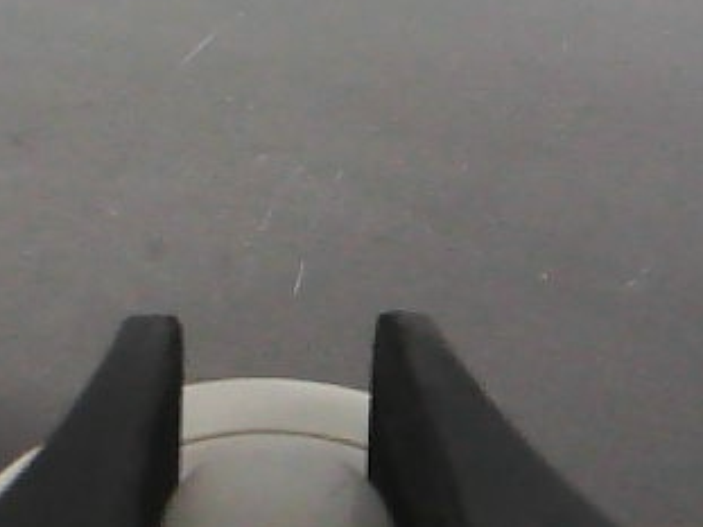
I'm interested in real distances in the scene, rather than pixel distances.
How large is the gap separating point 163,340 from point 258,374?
0.166 metres

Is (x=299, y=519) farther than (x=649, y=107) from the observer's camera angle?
No

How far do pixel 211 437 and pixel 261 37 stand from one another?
1.100 ft

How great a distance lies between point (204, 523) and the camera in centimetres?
9.8

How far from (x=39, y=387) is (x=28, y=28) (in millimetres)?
201

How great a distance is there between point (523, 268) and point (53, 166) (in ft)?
0.483

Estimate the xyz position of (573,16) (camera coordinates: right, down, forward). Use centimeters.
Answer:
(8.9, -9.9, 45.0)

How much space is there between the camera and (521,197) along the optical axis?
34.6 centimetres

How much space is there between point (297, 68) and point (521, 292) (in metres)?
0.140

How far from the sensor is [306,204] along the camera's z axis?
1.105 feet

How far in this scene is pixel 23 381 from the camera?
0.893ft

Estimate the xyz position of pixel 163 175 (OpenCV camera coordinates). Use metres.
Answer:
(-0.058, -0.027, 0.346)

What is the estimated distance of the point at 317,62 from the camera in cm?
41.1

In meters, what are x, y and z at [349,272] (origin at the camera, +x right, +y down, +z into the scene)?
(0.000, 0.002, 0.313)

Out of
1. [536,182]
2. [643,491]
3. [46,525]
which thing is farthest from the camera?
[536,182]

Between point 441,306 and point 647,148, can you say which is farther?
point 647,148

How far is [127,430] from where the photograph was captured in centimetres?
9.4

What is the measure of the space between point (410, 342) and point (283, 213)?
0.221 metres

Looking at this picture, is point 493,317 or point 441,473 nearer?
point 441,473

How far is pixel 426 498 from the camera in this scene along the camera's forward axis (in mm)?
96

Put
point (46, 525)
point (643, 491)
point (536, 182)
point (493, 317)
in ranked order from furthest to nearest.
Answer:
point (536, 182)
point (493, 317)
point (643, 491)
point (46, 525)

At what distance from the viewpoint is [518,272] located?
317 mm

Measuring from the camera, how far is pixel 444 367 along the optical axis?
0.359 ft
